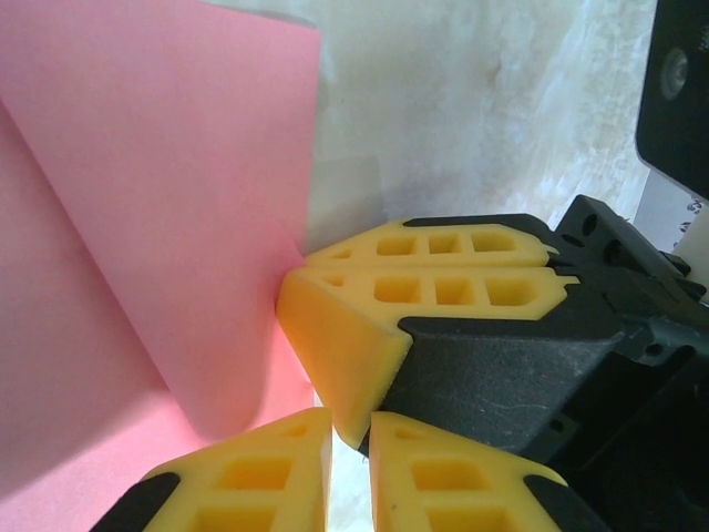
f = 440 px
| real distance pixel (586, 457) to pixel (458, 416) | 3.3 cm. |
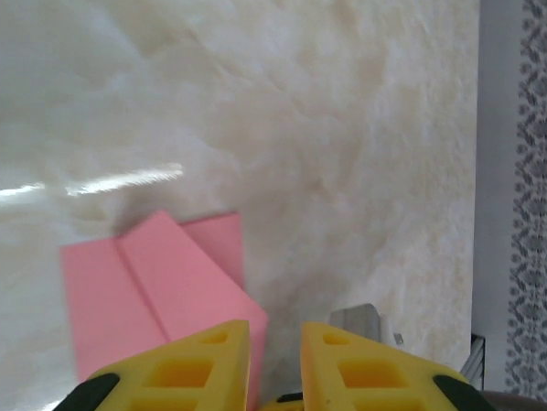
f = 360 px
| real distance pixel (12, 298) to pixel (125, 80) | 9.7 cm. |
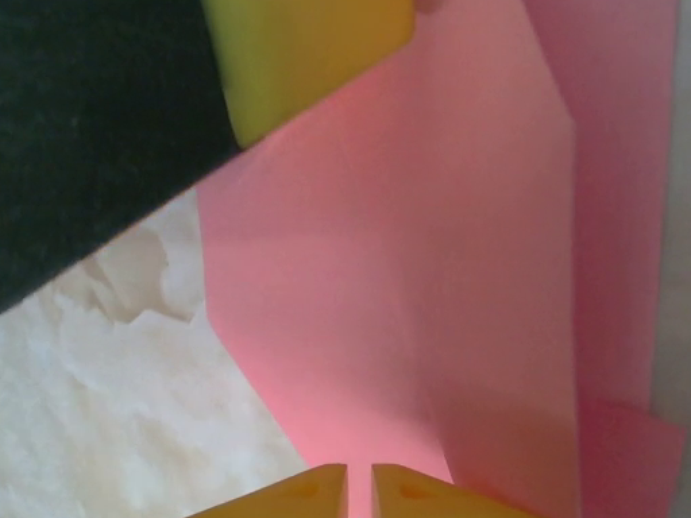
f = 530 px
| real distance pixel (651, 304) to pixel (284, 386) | 7.8 cm. |
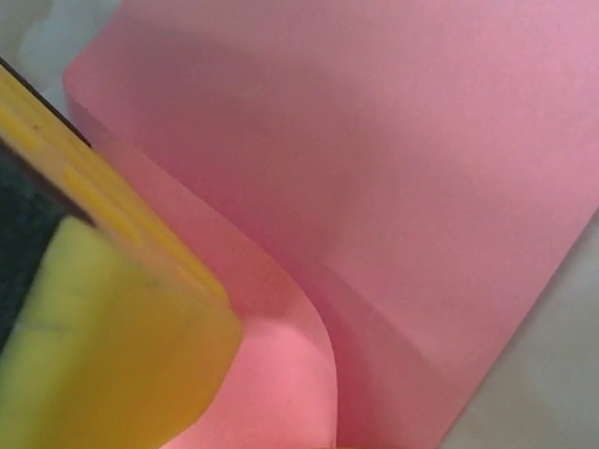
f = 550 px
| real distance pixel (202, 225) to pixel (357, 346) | 3.7 cm. |
